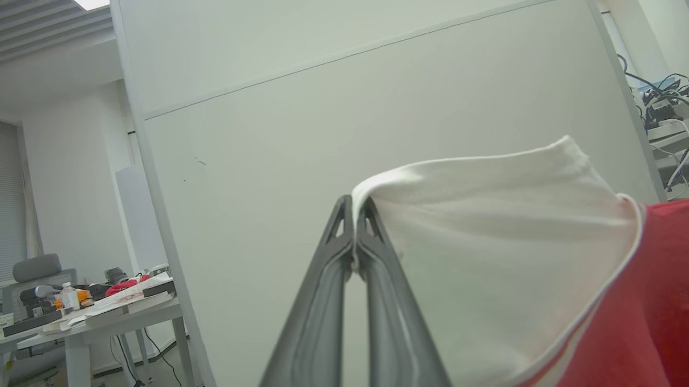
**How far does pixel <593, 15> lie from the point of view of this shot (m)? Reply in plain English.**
Close to 0.597 meters.

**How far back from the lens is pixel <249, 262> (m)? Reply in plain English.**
I'd estimate 0.594 meters.

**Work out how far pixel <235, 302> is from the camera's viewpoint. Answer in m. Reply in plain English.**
Maybe 0.592 meters.

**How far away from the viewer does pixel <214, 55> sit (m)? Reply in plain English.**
About 0.592 meters.

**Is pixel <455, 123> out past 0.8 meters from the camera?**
no

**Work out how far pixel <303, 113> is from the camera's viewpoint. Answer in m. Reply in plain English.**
Somewhere near 0.589 meters.

